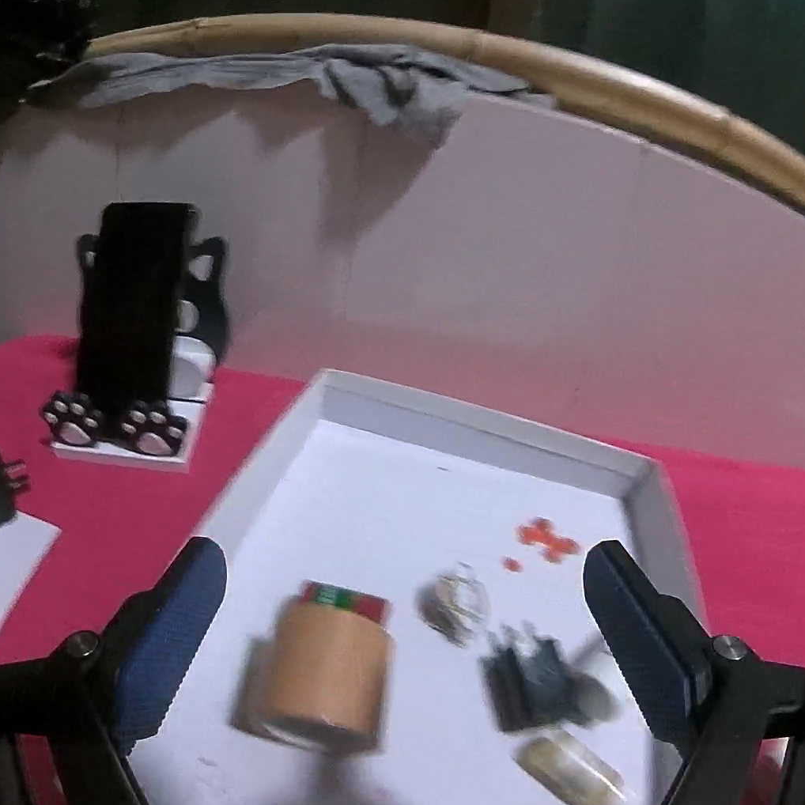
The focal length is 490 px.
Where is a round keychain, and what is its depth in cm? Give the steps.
Location: (458, 599)
Opposite edges: (430, 626), (483, 585)
Size in pixels = √((483 − 430)² + (626 − 585)²) = 67 px
Physical size ≈ 3.5 cm
Depth = focal length × physical size ÷ size in pixels = 490 × 3.5 ÷ 67 = 25.6 cm
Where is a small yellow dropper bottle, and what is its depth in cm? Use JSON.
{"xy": [572, 769], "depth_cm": 16.8}
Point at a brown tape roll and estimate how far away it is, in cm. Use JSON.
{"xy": [328, 674], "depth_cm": 15.9}
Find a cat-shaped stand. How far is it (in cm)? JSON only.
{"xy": [206, 310], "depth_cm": 32.6}
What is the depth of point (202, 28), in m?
0.26
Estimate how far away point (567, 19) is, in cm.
37.0
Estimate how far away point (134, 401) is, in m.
0.27
